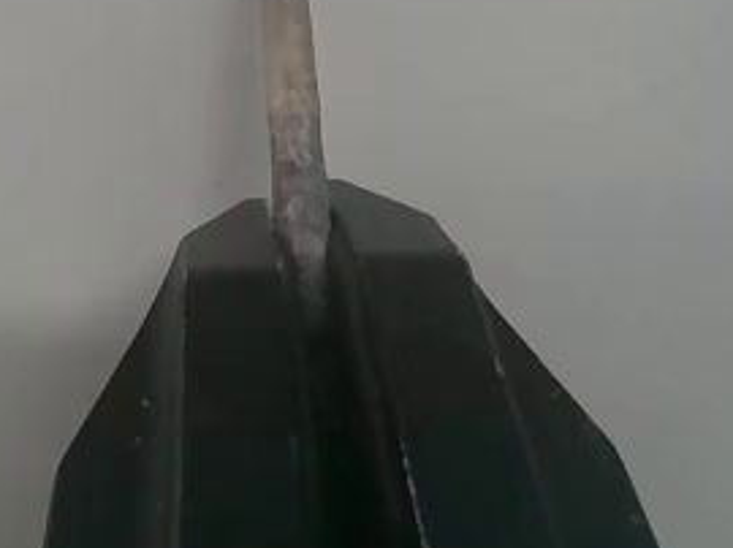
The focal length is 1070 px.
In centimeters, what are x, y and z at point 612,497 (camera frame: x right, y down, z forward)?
(1.4, 1.3, 6.8)

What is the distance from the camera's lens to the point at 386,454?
67 millimetres

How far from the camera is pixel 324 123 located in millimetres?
104

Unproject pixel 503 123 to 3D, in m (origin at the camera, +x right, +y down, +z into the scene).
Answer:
(0.013, -0.015, 0.108)

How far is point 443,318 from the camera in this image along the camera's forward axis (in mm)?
73

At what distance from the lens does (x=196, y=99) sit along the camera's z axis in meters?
0.102

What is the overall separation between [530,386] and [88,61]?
0.181 feet

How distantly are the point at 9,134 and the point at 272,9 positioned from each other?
0.028m

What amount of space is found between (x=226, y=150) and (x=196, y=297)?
1.16 inches

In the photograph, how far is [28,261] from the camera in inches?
3.76

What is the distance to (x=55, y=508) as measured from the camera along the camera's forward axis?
0.215ft

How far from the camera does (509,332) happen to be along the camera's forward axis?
0.076 meters

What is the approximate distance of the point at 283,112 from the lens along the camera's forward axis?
0.095m

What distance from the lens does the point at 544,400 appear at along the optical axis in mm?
71

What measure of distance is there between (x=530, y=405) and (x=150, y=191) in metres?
0.045

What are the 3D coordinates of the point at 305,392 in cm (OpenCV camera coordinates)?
(-0.4, 0.7, 6.8)
